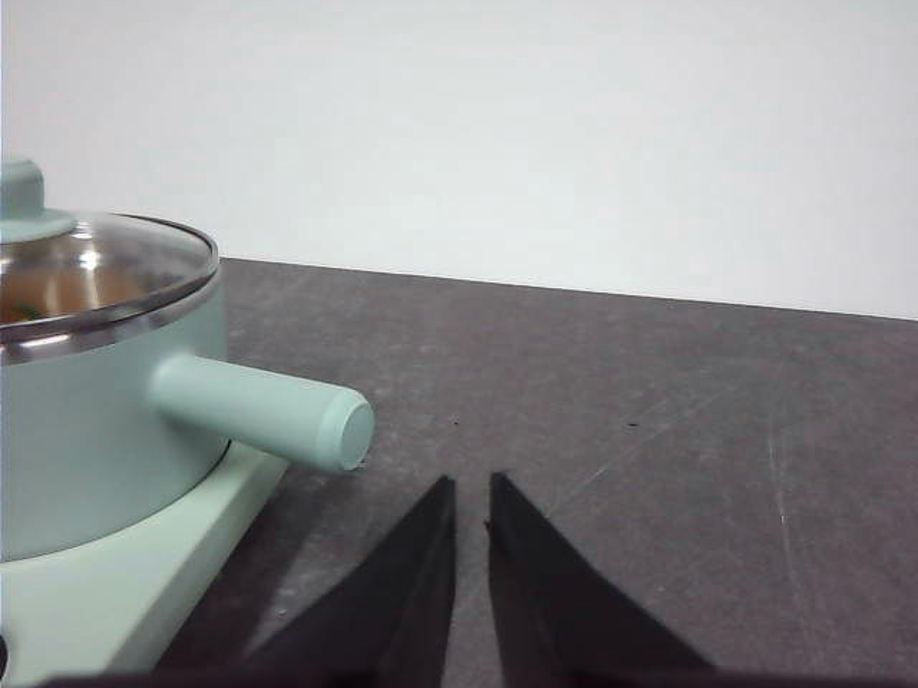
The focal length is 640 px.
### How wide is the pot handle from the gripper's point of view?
I'd estimate 2.8 centimetres.

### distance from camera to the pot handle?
Around 22.7 centimetres.

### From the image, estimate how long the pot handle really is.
It comes to about 8.6 centimetres.

